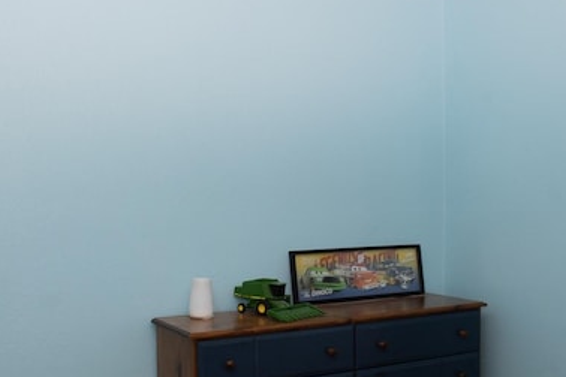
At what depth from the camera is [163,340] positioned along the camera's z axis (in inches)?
132

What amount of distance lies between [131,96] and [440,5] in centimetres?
177

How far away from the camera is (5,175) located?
125 inches

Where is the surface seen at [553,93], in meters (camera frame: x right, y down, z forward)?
(1.23, -0.43, 3.60)

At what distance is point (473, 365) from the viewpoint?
12.2 ft

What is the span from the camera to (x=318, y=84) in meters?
3.85

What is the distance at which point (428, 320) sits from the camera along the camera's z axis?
358 cm

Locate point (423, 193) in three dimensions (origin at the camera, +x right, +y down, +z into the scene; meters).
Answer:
(0.73, 0.03, 4.15)

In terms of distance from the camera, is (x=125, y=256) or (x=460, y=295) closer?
(x=125, y=256)

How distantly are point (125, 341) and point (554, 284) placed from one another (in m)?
1.93

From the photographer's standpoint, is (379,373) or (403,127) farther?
(403,127)

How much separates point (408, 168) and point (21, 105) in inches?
75.3

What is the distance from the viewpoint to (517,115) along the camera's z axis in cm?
378

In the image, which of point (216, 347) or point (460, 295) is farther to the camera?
point (460, 295)

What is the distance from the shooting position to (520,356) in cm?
378

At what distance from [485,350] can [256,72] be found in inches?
70.5

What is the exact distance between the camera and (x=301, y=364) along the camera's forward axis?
10.8ft

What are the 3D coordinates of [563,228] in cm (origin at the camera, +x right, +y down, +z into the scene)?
(126, 18, 356)

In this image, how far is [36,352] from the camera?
10.6 ft

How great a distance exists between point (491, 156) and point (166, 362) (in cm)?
185

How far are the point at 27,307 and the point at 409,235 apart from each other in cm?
190
